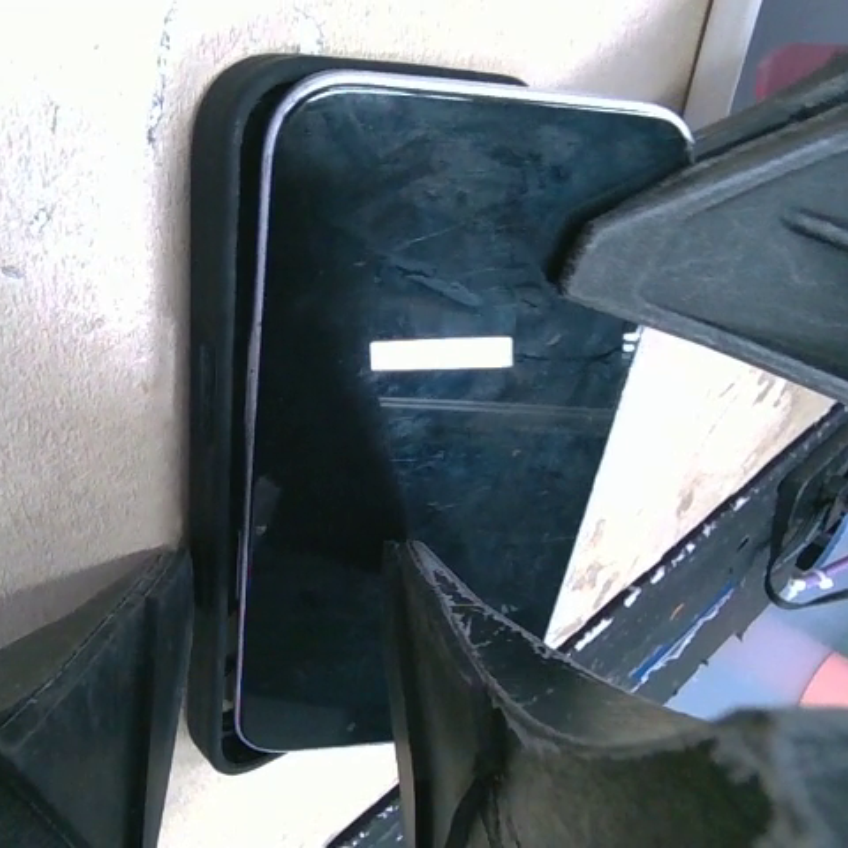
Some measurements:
The gap between the jaw tips and the black phone case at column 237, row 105 is about 8.2 centimetres.
